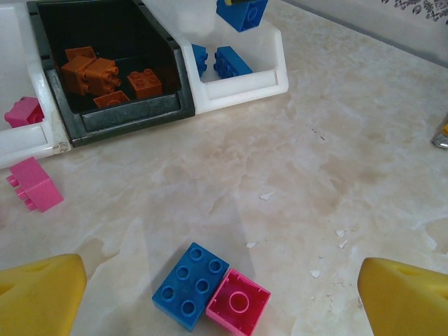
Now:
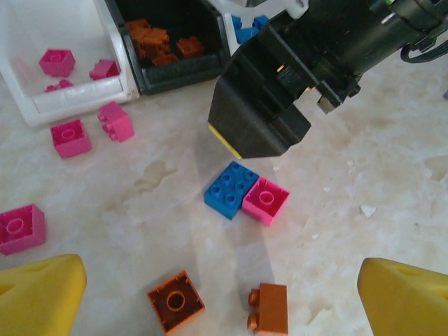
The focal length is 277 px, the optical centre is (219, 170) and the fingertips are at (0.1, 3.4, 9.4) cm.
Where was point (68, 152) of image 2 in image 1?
out of view
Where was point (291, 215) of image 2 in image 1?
[273, 317]
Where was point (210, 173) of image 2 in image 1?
[164, 255]
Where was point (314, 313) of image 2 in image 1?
out of view
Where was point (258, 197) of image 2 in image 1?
[228, 302]
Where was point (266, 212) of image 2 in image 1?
[238, 328]
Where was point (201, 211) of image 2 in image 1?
[149, 318]
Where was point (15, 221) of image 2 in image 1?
out of view
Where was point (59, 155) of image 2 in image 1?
out of view
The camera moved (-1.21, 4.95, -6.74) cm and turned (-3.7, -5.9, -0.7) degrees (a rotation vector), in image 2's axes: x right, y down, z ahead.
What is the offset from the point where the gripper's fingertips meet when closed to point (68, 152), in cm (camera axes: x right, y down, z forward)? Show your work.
Same point in image 1: out of view, so can't triangulate
Depth by eye ≈ 28.7 cm
Right of the camera ≈ -15.8 cm
Down from the camera ≈ -1.9 cm
Offset = (right, down, depth) - fingertips = (-15.8, -1.9, 28.7) - (0.1, 3.4, 9.4) = (-15.9, -5.3, 19.3) cm
Between the fingers? no
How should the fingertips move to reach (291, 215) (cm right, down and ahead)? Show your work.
Same point in image 1: (273, 317)
Lens distortion: small
With the camera's turn undone = (273, 317) rotated by (3.7, 5.9, 0.7) degrees = (299, 299)
Parallax in y = 299 - 215 = 84 px
Pixels from centre = 299 - 170 = 129 px
Depth = (focal length · move down - pixels from centre · move ahead) / parallax = (277 · 4.95 - 129 · (-6.74)) / 84 = (1371.15 - (-869.46)) / 84 = 2240.61 / 84 = 26.7 cm
Right of the camera = (x - centre x) · depth / focal length = (291 - 219) · 26.7 / 277 = 6.9 cm
Down from the camera = (y - centre y) · depth / focal length = (215 - 170) · 26.7 / 277 = 4.3 cm
Offset = (right, down, depth) - fingertips = (6.9, 4.3, 26.7) - (0.1, 3.4, 9.4) = (6.8, 0.9, 17.3) cm
Between the fingers? no
